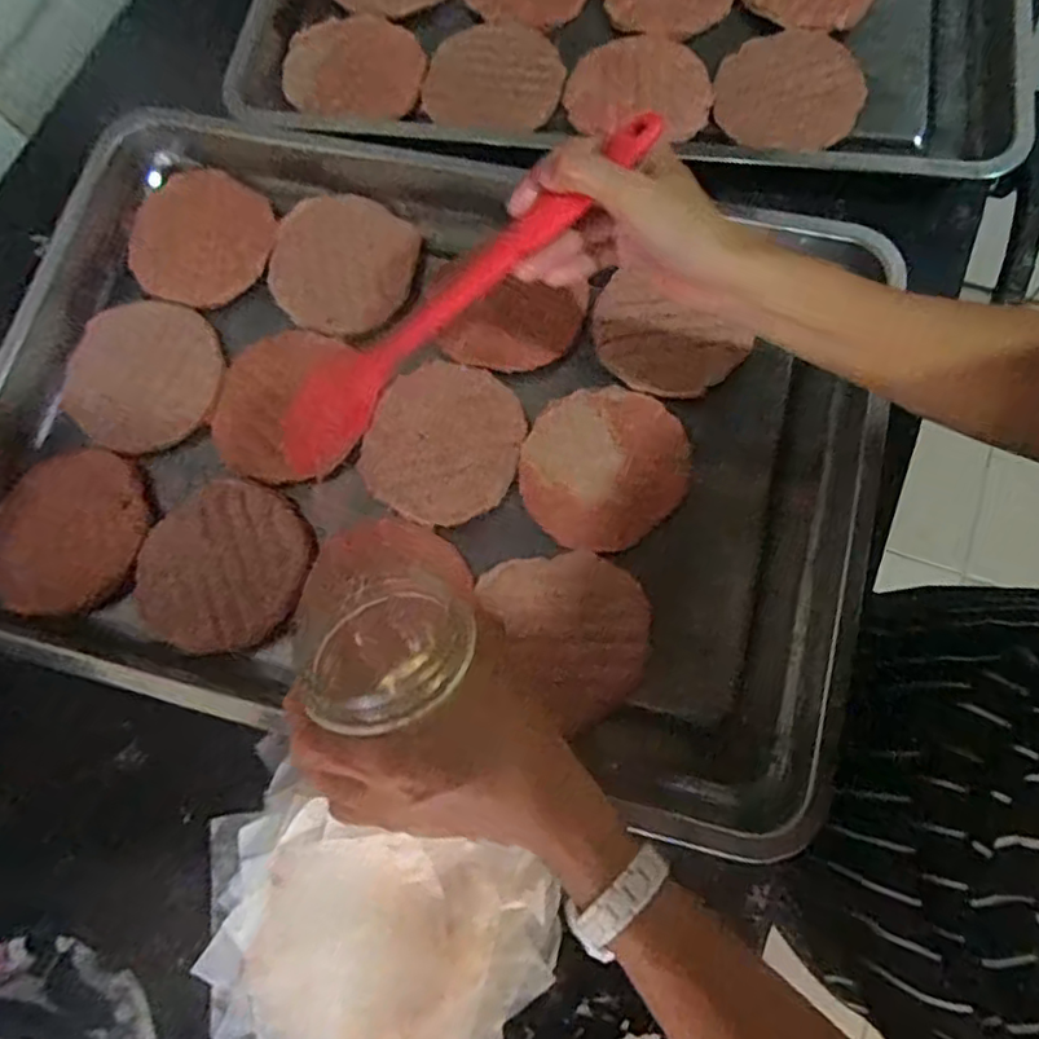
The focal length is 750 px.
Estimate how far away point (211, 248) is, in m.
0.564
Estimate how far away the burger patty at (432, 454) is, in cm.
51.3
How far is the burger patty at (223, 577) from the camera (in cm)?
49.5
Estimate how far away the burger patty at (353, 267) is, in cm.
55.7
